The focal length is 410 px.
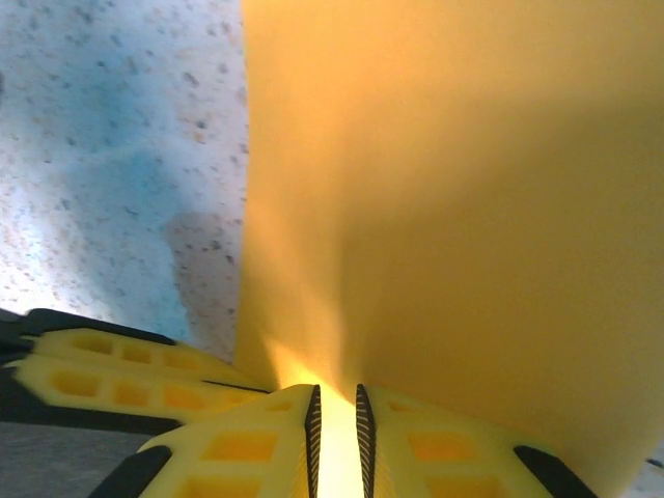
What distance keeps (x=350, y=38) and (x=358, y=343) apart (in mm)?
65

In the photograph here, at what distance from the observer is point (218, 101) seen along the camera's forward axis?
3.77 inches

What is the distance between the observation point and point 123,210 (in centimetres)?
13.0

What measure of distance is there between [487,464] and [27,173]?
0.182 m

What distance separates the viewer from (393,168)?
7.9cm

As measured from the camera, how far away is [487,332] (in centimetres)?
8.0

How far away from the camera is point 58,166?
0.142m

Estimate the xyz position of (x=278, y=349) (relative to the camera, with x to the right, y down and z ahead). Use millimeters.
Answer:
(-15, 26, 111)

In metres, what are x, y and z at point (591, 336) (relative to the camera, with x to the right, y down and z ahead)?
(0.045, 0.014, 0.070)

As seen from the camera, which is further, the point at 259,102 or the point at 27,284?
the point at 27,284

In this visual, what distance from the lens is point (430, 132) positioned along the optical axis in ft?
0.239

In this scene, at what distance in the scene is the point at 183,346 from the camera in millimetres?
124

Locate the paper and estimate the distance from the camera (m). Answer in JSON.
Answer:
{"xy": [467, 208], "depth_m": 0.074}

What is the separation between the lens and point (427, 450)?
0.068 meters

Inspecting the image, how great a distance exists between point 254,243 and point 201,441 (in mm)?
51

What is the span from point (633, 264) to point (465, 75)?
0.040 metres

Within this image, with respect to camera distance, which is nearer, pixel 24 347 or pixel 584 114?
pixel 584 114
